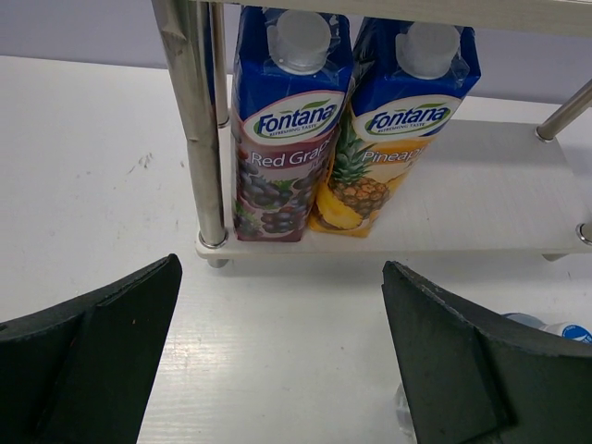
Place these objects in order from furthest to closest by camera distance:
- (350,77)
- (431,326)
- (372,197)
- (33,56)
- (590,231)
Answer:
(33,56) > (590,231) > (372,197) > (350,77) > (431,326)

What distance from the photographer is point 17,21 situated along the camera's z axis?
48.8 centimetres

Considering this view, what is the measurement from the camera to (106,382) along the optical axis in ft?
0.305

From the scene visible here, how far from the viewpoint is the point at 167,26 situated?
0.518ft

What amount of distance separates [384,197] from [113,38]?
461 millimetres

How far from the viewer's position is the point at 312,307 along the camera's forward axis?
0.430 metres

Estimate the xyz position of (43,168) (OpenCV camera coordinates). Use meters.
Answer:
(-0.324, -0.072, 0.461)

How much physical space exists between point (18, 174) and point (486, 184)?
0.598 meters

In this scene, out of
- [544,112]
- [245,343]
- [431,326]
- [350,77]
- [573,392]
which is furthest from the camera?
[544,112]

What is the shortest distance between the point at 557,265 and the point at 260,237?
1.404 feet

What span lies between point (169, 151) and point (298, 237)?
0.786 ft

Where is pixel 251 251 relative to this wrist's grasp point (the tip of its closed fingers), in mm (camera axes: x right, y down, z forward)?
(-40, 10, 232)

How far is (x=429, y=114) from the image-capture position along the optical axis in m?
0.230

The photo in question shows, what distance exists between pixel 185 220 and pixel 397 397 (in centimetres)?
32.4

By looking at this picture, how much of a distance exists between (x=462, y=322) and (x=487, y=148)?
1.578 feet

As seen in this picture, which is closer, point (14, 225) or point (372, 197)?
point (372, 197)

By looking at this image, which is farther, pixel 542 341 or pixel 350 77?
pixel 350 77

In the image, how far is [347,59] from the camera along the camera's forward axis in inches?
7.84

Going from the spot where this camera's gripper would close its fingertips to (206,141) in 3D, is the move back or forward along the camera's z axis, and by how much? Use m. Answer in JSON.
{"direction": "forward", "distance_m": 0.079}

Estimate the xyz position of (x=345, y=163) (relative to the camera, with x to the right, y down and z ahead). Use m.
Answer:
(0.040, -0.048, 0.284)

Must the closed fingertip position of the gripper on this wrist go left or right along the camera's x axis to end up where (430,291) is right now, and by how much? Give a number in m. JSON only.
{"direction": "right", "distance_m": 0.046}

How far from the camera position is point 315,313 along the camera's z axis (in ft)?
1.404

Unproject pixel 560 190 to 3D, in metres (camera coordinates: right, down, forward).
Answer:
(0.354, -0.046, 0.477)

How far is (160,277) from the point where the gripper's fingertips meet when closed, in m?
0.047

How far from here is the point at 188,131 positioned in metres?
0.218

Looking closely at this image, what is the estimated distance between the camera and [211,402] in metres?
0.373

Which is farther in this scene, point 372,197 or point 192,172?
point 372,197
